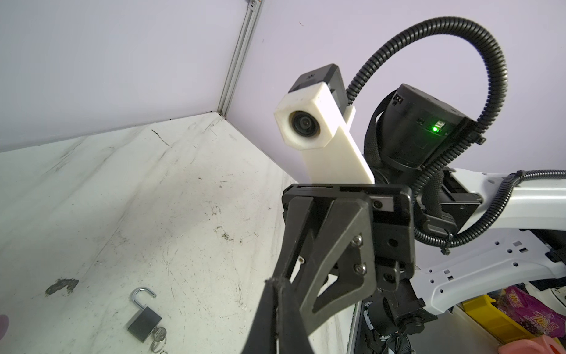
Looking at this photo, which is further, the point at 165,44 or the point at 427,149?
the point at 165,44

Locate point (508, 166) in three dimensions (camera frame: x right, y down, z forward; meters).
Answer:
(0.573, -0.025, 0.535)

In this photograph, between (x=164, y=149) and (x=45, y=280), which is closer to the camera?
(x=45, y=280)

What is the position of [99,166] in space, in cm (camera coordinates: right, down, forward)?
(-38.5, -2.0, 42.3)

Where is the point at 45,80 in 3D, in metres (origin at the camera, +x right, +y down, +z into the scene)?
(-0.435, -0.164, 0.365)

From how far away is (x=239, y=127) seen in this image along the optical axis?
0.843 m

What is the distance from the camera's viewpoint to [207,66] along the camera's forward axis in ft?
2.140

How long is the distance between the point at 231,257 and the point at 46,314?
26.1 centimetres

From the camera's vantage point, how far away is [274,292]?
8.3cm

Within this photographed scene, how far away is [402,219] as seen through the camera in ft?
0.471

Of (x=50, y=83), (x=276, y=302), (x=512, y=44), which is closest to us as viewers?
(x=276, y=302)

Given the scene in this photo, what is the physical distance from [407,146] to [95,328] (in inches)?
16.95

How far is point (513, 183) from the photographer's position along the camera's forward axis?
0.229 metres

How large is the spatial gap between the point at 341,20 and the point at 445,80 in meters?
0.309

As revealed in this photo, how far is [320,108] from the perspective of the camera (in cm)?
11.7

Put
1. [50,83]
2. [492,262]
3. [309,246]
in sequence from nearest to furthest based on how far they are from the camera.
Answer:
[309,246] < [492,262] < [50,83]

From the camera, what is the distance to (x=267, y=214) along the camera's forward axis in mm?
561

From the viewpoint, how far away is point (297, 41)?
635mm

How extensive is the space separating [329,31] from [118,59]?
537 millimetres

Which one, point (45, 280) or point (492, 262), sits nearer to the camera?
point (45, 280)

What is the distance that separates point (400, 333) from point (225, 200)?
48.4cm

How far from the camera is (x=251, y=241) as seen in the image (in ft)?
1.579

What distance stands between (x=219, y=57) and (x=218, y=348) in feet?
2.369
